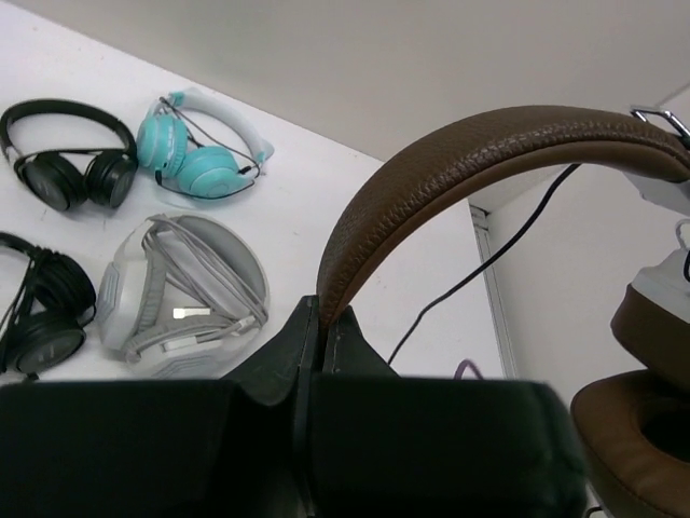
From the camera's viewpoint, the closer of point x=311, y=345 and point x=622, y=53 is point x=311, y=345.
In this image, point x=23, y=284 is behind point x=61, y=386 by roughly 37 centimetres.
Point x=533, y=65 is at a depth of 69 centimetres.
